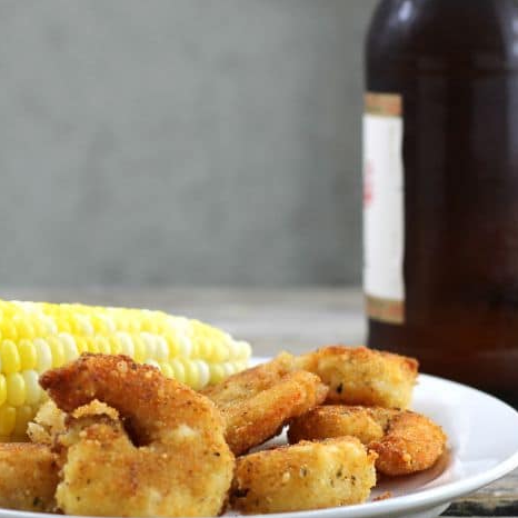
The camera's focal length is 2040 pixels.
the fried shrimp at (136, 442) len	5 centimeters
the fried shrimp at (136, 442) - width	4 centimeters
